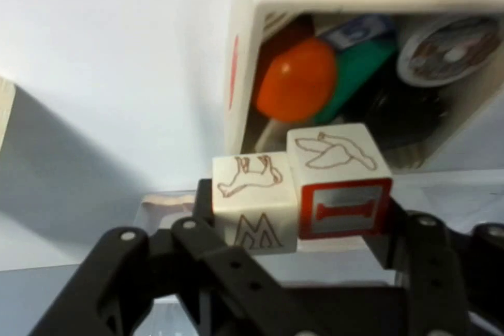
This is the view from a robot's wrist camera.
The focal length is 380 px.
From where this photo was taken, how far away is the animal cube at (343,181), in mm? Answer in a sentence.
The range from the camera to the animal cube at (343,181) is 125 millimetres.

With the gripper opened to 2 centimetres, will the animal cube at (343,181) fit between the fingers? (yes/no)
no

